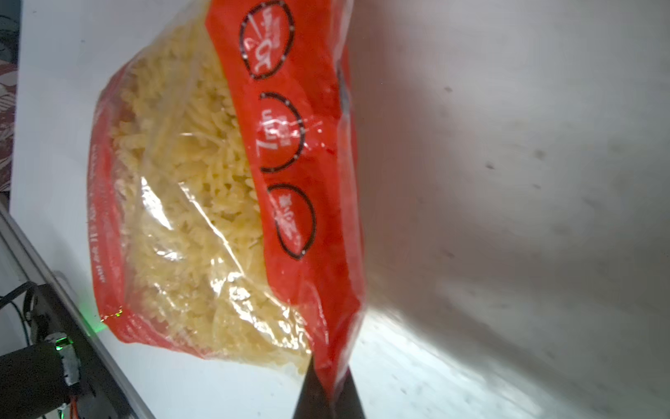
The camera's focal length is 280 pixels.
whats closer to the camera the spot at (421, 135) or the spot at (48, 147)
spot at (421, 135)
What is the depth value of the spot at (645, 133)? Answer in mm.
85
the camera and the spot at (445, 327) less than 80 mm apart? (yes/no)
no
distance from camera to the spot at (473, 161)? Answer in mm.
106
